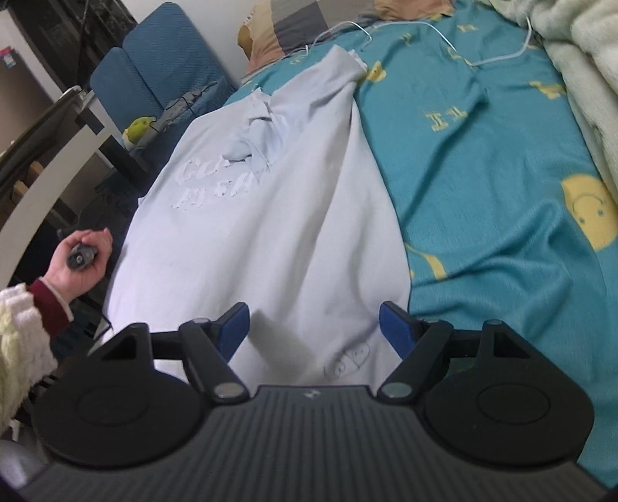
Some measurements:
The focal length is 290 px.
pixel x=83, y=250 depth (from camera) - 34 centimeters.
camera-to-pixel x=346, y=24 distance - 69 centimeters.
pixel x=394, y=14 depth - 63 centimeters.
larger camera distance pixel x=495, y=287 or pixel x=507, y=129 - Pixel x=507, y=129.
